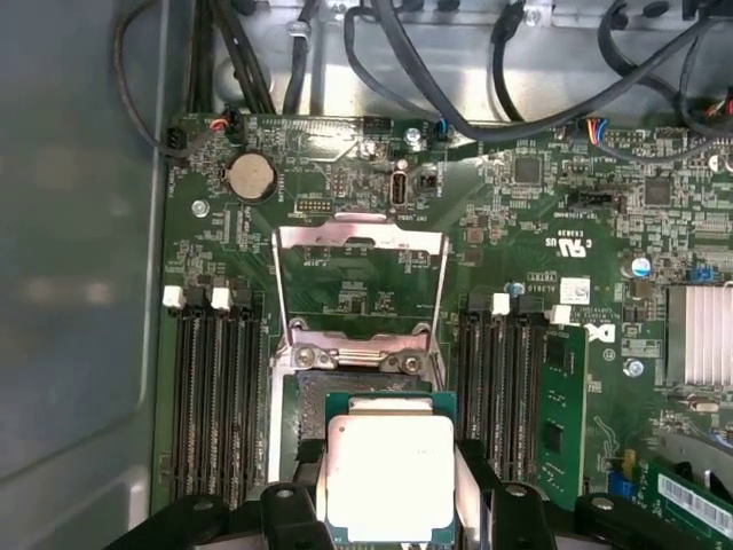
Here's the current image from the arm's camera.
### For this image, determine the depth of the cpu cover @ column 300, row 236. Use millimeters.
163 millimeters

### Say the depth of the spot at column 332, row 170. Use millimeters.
204 millimeters

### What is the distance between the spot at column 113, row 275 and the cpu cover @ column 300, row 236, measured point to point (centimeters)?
7.5 centimeters

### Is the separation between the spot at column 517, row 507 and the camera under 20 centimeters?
yes

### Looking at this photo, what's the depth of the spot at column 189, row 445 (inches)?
7.9 inches

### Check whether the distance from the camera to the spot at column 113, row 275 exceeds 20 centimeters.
no

